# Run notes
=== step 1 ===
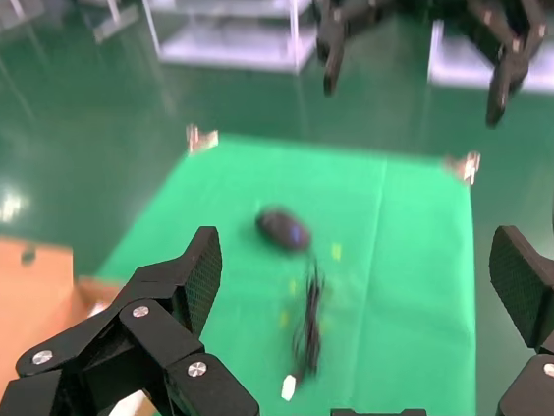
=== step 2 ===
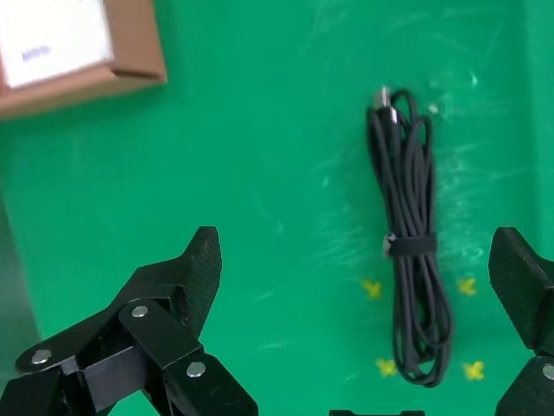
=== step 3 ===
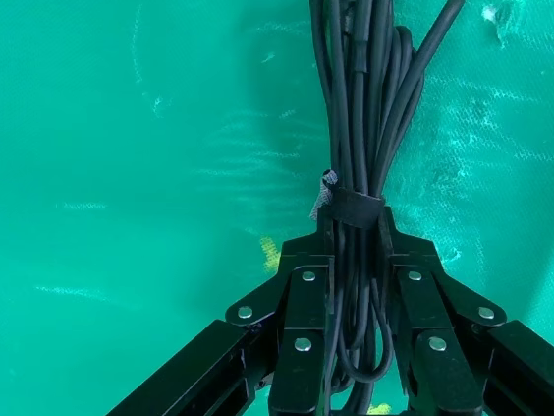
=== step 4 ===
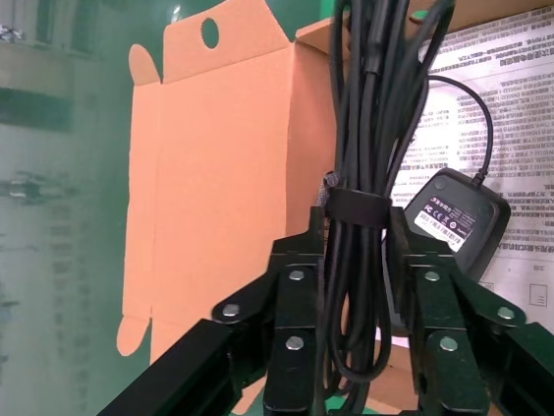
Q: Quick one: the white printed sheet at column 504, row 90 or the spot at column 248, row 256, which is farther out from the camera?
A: the spot at column 248, row 256
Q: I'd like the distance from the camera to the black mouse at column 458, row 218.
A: 21.9 cm
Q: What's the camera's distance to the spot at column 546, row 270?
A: 20.8 cm
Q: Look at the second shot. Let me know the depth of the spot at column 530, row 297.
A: 11.6 cm
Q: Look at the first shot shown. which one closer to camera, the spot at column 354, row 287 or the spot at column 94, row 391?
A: the spot at column 94, row 391
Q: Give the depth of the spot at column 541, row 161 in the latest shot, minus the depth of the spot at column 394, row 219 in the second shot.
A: -6.1 cm
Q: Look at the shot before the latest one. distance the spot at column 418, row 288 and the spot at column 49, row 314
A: 17.9 cm
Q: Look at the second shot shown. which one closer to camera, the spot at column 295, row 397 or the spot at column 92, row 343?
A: the spot at column 92, row 343
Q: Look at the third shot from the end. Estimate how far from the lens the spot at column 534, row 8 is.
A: 22.8 cm
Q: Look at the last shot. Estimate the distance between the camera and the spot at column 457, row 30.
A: 24.6 cm
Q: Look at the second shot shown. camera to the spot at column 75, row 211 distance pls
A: 38.6 cm
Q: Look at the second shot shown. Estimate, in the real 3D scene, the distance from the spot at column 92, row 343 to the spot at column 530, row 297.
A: 11.7 cm
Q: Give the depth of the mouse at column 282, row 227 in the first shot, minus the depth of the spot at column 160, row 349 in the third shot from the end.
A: 58.5 cm
